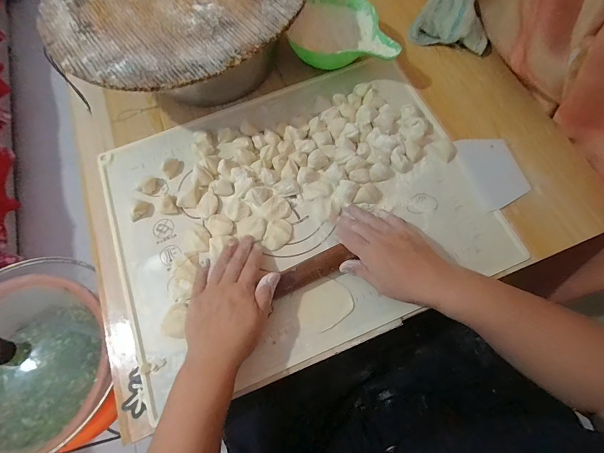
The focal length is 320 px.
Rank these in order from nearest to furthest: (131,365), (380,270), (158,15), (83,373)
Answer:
(380,270) → (131,365) → (158,15) → (83,373)

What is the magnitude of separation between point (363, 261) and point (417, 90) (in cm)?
32.7

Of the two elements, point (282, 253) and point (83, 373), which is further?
point (83, 373)

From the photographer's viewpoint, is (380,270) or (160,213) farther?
(160,213)

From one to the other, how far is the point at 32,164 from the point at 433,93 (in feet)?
4.511

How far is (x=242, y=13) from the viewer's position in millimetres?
424

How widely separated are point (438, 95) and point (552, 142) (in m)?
0.185

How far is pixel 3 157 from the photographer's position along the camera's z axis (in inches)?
43.45

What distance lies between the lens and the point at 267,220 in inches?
17.37

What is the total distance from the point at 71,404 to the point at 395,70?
77.6 cm

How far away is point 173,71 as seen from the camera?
15.45 inches

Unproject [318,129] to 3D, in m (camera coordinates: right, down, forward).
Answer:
(0.026, -0.148, 0.489)

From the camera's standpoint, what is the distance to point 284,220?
439mm

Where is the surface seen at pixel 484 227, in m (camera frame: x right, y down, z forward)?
(0.245, 0.002, 0.410)

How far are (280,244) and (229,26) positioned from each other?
0.926 feet

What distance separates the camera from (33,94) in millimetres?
1308

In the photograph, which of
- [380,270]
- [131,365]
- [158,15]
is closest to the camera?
[380,270]

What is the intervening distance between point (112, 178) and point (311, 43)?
1.244ft

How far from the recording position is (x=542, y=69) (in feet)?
1.420

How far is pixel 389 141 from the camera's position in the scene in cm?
45.4

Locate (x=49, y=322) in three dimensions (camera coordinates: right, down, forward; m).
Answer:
(-0.474, 0.184, 0.619)

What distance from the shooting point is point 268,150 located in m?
0.474

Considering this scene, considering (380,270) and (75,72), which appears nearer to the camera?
(380,270)
